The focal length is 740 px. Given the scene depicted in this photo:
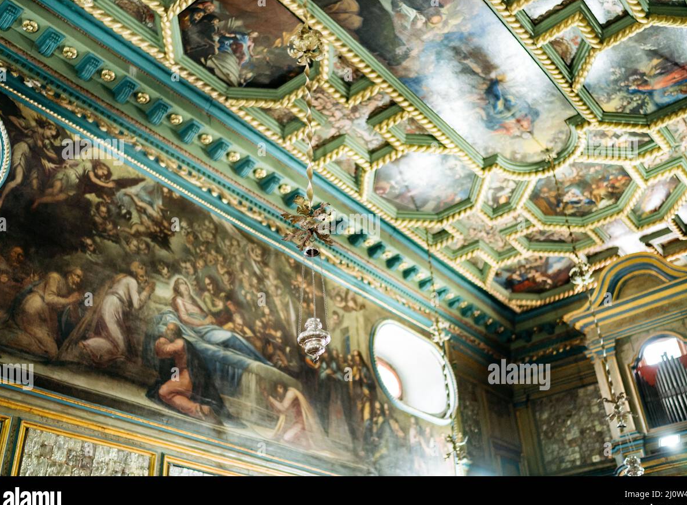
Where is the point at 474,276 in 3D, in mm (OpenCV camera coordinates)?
(2638, 482, 14786)

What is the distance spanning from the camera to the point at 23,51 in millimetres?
8769

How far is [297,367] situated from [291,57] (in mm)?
4351

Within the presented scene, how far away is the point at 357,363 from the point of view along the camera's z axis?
11930 mm

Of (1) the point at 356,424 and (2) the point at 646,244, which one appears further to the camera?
(2) the point at 646,244

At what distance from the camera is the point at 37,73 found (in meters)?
8.88

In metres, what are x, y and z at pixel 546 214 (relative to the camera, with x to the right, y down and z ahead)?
(3.78, -0.71, 13.65)

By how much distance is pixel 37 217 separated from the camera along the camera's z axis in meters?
8.21

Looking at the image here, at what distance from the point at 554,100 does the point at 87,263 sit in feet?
23.1

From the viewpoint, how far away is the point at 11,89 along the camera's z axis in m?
8.54

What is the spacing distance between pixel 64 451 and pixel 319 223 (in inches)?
154

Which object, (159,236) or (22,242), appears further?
(159,236)

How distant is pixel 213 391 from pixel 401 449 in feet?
13.1

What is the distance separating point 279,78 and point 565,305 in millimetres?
8809

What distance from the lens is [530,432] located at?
50.5 ft

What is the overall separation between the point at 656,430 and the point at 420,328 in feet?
14.7

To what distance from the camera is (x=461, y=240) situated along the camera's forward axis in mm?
14124

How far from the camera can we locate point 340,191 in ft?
41.0

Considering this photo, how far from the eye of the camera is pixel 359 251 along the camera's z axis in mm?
13076

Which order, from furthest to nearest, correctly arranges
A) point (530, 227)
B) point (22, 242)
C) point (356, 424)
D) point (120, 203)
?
point (530, 227), point (356, 424), point (120, 203), point (22, 242)

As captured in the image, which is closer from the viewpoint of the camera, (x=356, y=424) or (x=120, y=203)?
(x=120, y=203)

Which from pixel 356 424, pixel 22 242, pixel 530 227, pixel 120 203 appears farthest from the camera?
pixel 530 227

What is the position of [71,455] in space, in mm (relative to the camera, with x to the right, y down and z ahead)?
(-2682, 2008, 7280)
